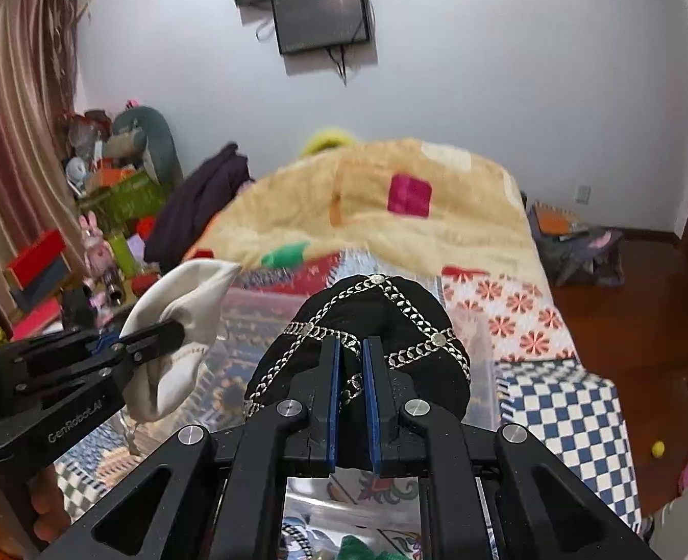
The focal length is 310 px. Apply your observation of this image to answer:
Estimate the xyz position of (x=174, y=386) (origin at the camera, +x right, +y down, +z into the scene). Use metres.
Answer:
(-0.096, 0.061, 0.153)

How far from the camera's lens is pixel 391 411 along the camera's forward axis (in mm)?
79

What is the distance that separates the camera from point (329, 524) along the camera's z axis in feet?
0.560

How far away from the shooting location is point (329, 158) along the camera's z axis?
2.202ft

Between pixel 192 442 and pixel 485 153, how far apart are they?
150.6cm

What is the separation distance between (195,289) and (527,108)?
1483mm

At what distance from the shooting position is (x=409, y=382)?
0.308 ft

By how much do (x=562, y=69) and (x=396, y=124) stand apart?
853 mm

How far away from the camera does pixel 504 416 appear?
0.738 feet

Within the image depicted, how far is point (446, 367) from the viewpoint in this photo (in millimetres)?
133

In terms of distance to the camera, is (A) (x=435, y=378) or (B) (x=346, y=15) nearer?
(A) (x=435, y=378)

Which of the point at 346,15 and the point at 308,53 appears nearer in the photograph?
the point at 346,15

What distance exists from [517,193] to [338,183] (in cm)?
40.9

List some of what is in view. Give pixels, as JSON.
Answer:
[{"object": "black chain-trimmed cap", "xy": [382, 320]}]

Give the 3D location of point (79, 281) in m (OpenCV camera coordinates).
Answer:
(-1.040, 0.017, 0.916)

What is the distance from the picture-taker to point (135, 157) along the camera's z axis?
1373mm

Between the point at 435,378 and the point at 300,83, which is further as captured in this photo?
the point at 300,83

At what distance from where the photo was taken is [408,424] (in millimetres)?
76
